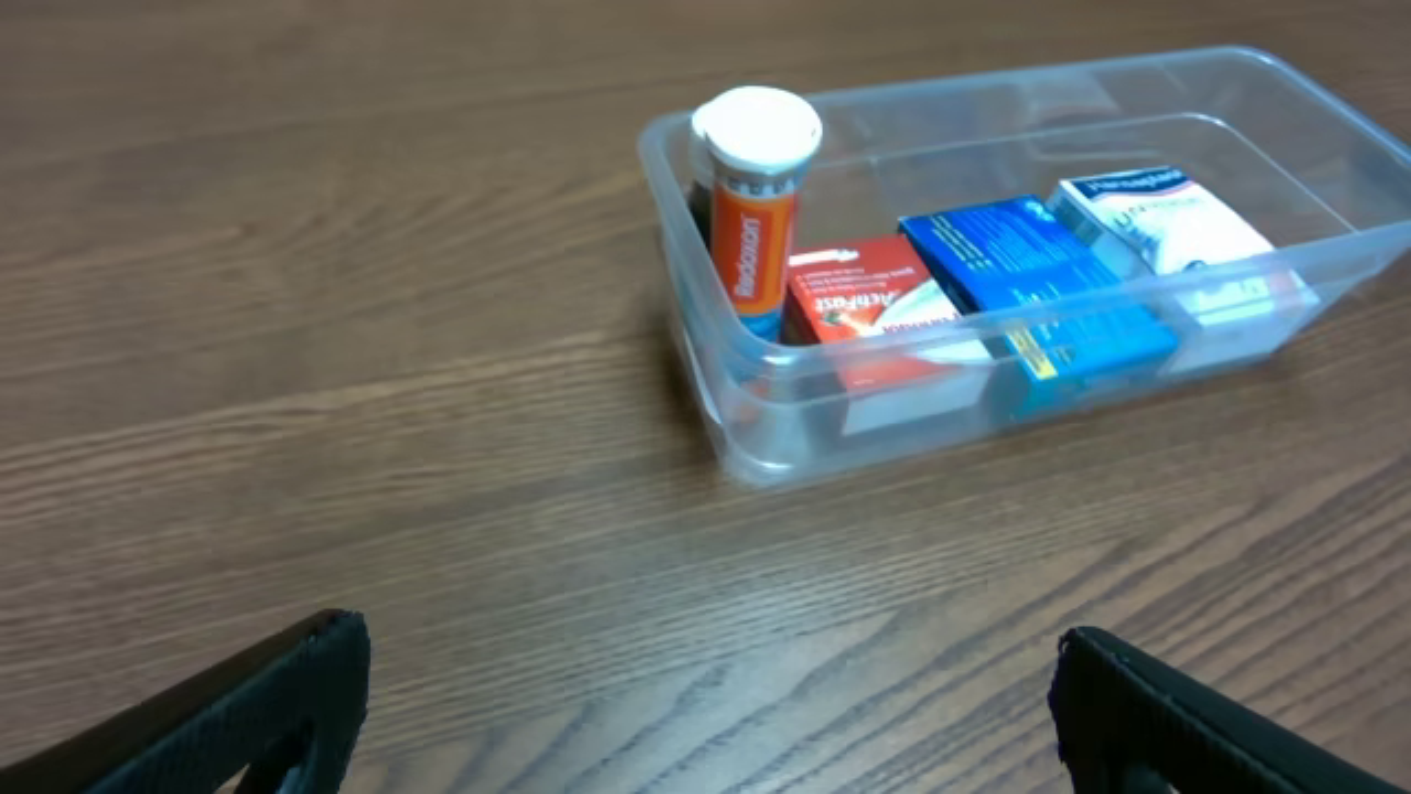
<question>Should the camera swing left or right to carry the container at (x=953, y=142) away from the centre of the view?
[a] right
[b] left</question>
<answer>b</answer>
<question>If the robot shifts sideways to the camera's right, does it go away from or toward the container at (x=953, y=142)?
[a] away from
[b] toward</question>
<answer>b</answer>
